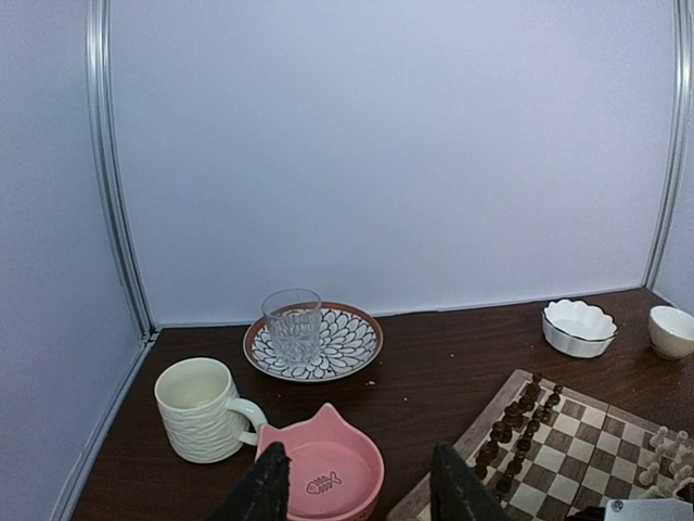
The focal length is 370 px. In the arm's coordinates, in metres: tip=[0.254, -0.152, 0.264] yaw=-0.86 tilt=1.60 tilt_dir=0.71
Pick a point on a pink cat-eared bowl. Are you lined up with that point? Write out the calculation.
Pink cat-eared bowl: at (336, 467)
Going straight down, the gripper lands: below the image
Offset right in the image ≈ -0.020 m
Offset up in the image ≈ 0.177 m
Image right, in the arm's axes = (cos(yaw), sin(yaw)) = (cos(-0.86), sin(-0.86)) = (0.652, -0.758)
Image up, in the arm's axes = (-sin(yaw), cos(yaw)) = (0.758, 0.652)
Move = offset right × image right + offset up × image up = -0.020 × (0.652, -0.758) + 0.177 × (0.758, 0.652) = (0.121, 0.131) m
Goal = tip + move = (0.254, -0.152) + (0.121, 0.131) = (0.375, -0.021) m
Length of the move = √(0.121² + 0.131²) = 0.178 m
Lined up (within 0.02 m)? 0.178 ≥ 0.02, so no
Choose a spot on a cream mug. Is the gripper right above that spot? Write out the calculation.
Cream mug: at (206, 417)
Going straight down, the gripper lands: below the image
Offset right in the image ≈ -0.154 m
Offset up in the image ≈ 0.183 m
Image right, in the arm's axes = (cos(yaw), sin(yaw)) = (cos(-0.86), sin(-0.86)) = (0.652, -0.758)
Image up, in the arm's axes = (-sin(yaw), cos(yaw)) = (0.758, 0.652)
Move = offset right × image right + offset up × image up = -0.154 × (0.652, -0.758) + 0.183 × (0.758, 0.652) = (0.038, 0.236) m
Goal = tip + move = (0.254, -0.152) + (0.038, 0.236) = (0.292, 0.084) m
Length of the move = √(0.038² + 0.236²) = 0.239 m
Lined up (within 0.02 m)? 0.239 ≥ 0.02, so no
